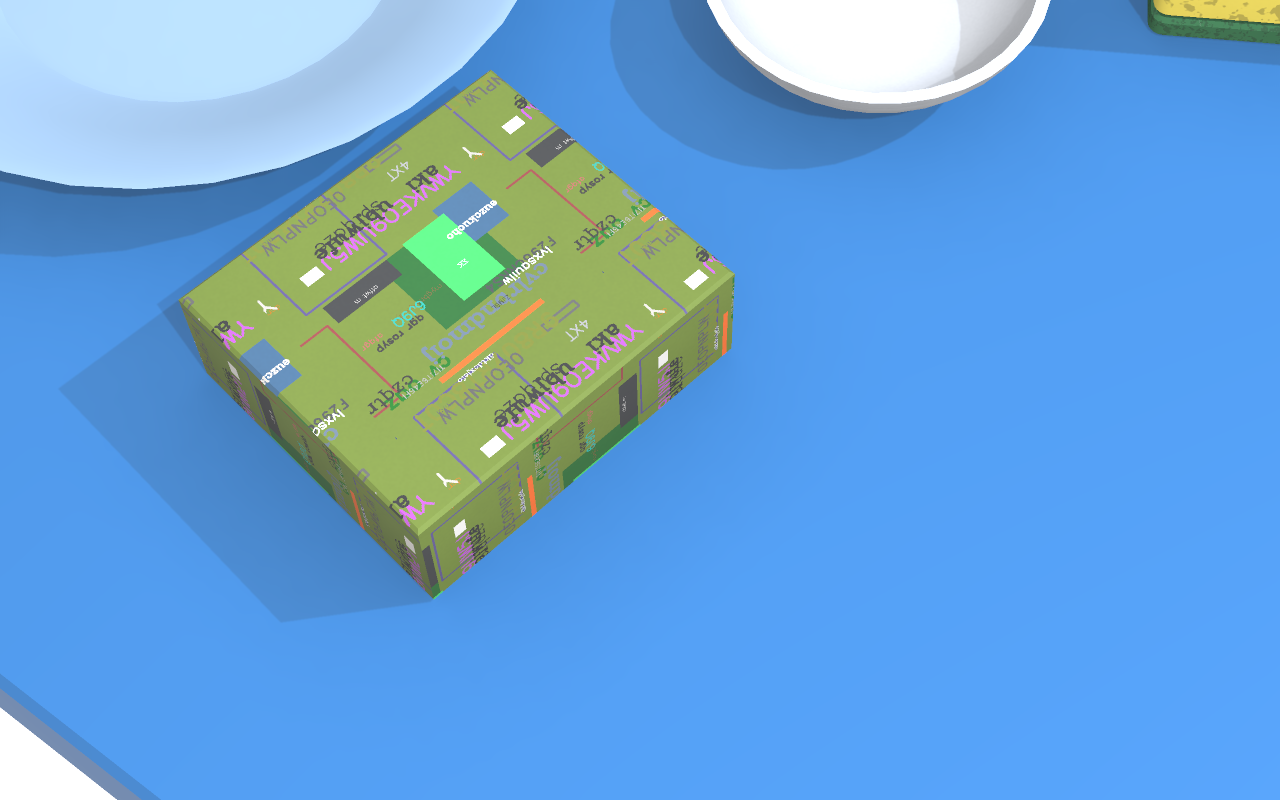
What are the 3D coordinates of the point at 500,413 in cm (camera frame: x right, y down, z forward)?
(-2.7, 0.3, 39.5)

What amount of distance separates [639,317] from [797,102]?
0.299ft

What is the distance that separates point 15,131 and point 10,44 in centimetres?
3.8

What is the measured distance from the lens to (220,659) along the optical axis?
403 mm

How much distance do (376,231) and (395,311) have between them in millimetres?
20

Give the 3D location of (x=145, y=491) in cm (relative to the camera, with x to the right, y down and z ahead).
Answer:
(-10.3, 1.9, 42.2)

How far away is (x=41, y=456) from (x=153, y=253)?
0.05 meters

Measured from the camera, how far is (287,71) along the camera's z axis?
0.47m

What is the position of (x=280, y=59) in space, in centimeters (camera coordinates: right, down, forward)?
(-8.4, -8.0, 47.4)

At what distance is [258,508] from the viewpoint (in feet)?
1.38

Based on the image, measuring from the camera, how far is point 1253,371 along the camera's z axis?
0.43 m

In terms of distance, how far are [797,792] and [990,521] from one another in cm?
7.1

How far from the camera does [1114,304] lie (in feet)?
1.45

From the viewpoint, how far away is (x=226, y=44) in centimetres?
47.7

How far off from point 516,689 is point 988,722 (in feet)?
0.30

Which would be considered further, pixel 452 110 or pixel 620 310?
pixel 452 110

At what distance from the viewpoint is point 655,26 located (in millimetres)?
483

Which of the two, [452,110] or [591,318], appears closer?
[591,318]

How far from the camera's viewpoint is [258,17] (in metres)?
0.48

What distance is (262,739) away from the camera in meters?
0.39
